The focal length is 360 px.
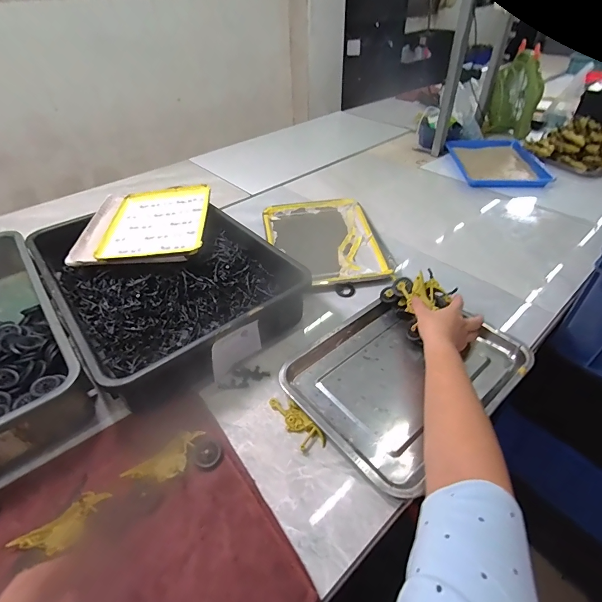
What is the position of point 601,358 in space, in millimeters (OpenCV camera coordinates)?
(552, 106, 655)

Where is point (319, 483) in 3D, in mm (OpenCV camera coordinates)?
(24, 234, 457)

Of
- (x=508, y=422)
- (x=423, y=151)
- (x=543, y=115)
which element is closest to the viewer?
(x=508, y=422)

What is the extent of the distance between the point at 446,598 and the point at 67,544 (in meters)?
0.412

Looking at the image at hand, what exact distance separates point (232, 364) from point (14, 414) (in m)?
0.281

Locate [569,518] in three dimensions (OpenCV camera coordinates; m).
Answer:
(0.709, 0.575, 0.942)

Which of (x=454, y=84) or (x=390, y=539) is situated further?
(x=454, y=84)

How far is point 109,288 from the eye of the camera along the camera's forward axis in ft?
2.260

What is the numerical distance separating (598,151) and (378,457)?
121.8cm

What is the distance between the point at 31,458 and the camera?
48.8 cm

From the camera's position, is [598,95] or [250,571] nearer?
[250,571]

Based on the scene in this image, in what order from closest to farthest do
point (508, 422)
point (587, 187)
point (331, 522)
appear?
point (331, 522) < point (508, 422) < point (587, 187)

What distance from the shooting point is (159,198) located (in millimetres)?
841

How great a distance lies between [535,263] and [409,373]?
0.549 m

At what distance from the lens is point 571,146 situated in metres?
1.151

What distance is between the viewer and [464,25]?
1.057m

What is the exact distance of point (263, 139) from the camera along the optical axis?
5.062 feet

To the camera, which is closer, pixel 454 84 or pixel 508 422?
pixel 508 422

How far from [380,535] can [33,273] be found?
0.697 meters

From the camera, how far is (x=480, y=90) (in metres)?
1.402

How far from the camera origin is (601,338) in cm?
63.9

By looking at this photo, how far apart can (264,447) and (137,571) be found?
0.188 meters

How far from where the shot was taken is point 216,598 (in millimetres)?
359
